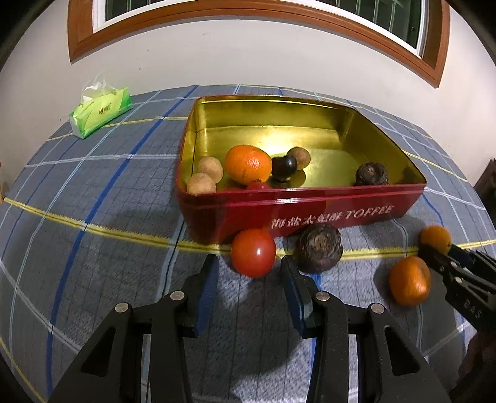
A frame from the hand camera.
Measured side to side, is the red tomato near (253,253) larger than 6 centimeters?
No
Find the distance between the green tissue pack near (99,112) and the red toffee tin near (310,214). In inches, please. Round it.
16 inches
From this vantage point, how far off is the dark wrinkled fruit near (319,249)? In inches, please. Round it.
5 inches
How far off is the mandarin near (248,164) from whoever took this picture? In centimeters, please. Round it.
15 centimeters
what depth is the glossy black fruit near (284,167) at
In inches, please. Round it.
7 inches
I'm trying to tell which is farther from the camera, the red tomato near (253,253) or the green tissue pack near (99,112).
The green tissue pack
